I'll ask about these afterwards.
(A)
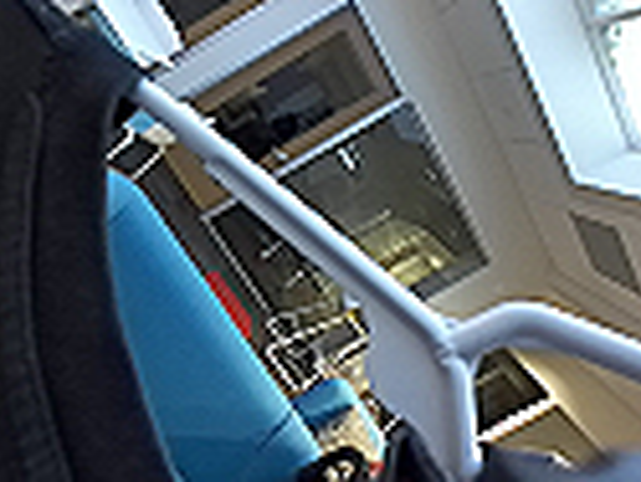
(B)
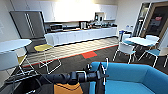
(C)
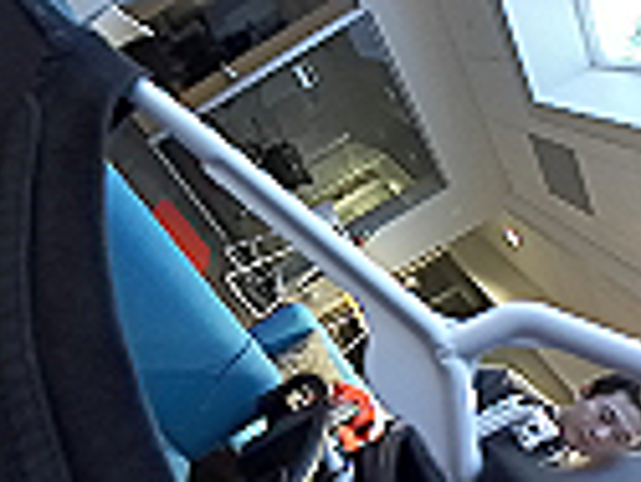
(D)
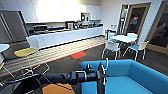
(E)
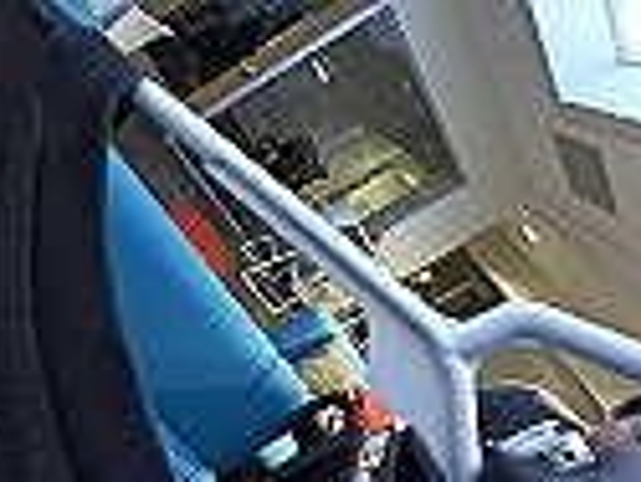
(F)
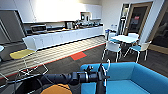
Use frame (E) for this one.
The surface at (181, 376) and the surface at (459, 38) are 12 feet apart.
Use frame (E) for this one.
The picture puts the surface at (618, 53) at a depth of 10 feet.
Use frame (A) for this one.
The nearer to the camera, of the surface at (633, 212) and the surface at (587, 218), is the surface at (633, 212).
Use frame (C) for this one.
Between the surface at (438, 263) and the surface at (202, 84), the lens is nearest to the surface at (202, 84).
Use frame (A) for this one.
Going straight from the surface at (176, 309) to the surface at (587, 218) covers 10 feet.
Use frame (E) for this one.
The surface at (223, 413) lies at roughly 4 feet from the camera.
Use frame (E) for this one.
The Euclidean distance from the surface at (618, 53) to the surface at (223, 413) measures 11 feet.
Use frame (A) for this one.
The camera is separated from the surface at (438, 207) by 14 feet.
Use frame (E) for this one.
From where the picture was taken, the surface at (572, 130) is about 10 feet away.
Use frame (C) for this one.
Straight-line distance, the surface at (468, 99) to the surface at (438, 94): 1 foot.
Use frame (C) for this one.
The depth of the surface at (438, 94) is 13 feet.
